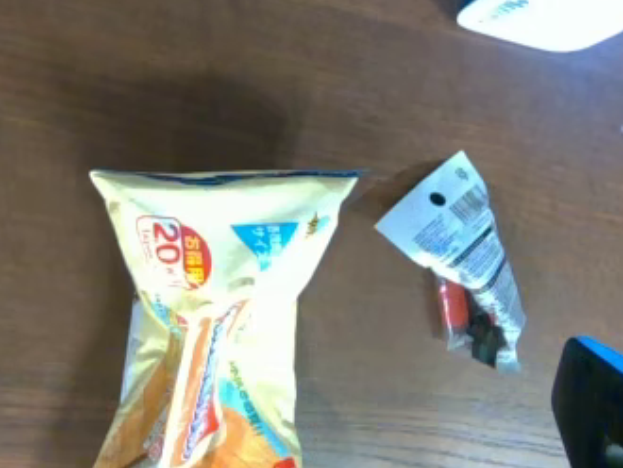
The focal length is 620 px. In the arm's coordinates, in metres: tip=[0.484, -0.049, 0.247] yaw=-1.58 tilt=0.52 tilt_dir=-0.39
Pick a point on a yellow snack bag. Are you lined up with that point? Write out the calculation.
Yellow snack bag: pixel (225, 233)
Where the gripper would land: (171, 244)
Gap right in the picture ≈ 0.025 m
Gap up in the picture ≈ 0.004 m
Picture right, in the arm's axes = (cos(yaw), sin(yaw)) = (cos(-1.58), sin(-1.58)) = (-0.009, -1.000)
Picture up, in the arm's axes = (-sin(yaw), cos(yaw)) = (1.000, -0.009)
Move = gap right × picture right + gap up × picture up = 0.025 × (-0.009, -1.000) + 0.004 × (1.000, -0.009) = (0.004, -0.025) m
New position = tip + move = (0.484, -0.049) + (0.004, -0.025) = (0.488, -0.074) m
Length of the move = √(0.004² + (-0.025)²) = 0.025 m
Lined up (within 0.02 m)? 0.025 ≥ 0.02, so no
